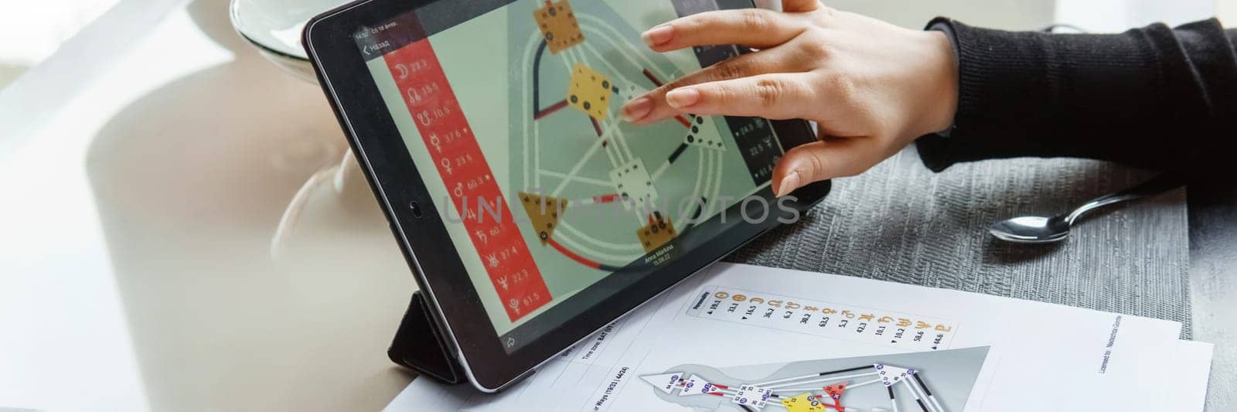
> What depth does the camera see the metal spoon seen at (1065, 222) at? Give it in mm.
Approximately 922 mm.
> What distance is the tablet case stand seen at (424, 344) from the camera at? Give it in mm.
About 833 mm from the camera.
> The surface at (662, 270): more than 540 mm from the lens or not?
yep
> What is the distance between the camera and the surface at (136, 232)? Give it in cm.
I'd say 95.9 cm.
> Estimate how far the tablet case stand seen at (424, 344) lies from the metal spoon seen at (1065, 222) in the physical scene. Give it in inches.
Looks like 16.8 in.
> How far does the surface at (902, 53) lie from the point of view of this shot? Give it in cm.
Estimated at 96.4 cm.
